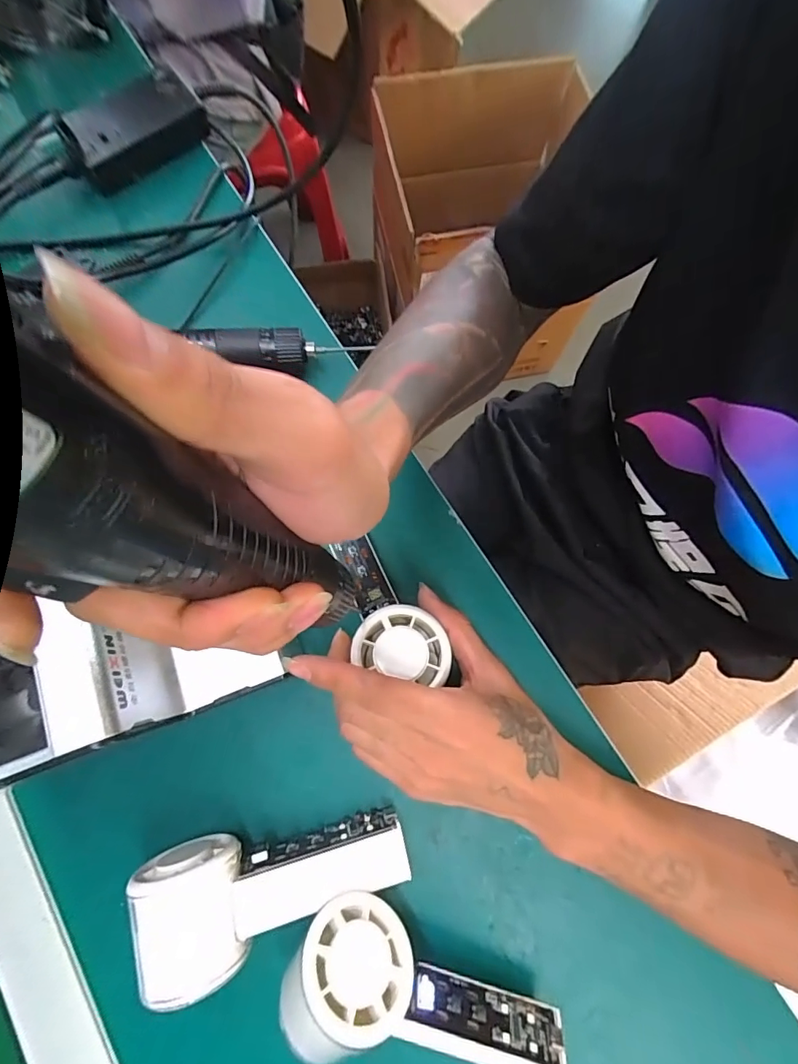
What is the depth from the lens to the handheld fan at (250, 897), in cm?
26.7
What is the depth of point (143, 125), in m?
0.380
